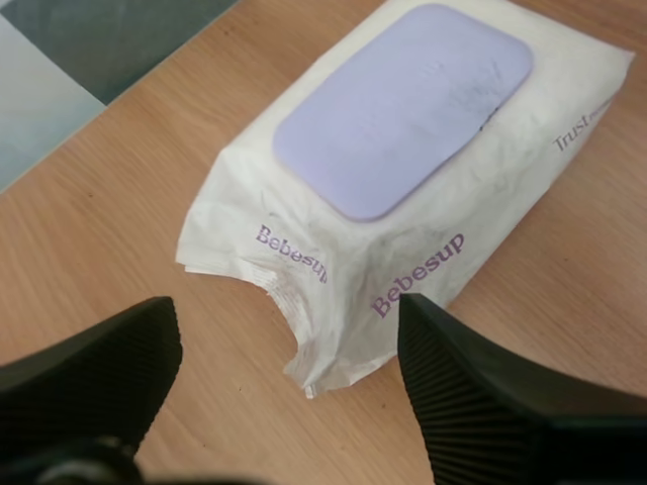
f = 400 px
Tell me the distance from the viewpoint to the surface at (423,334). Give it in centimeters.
Roughly 9.9 centimeters from the viewpoint.
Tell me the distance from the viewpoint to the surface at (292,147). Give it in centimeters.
Roughly 17.0 centimeters from the viewpoint.
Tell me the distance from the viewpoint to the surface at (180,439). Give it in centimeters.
Roughly 20.6 centimeters from the viewpoint.
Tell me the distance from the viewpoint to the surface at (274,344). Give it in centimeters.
Roughly 21.6 centimeters from the viewpoint.
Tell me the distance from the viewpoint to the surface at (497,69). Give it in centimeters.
Roughly 16.5 centimeters from the viewpoint.
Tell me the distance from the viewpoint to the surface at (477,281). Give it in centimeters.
Roughly 20.9 centimeters from the viewpoint.
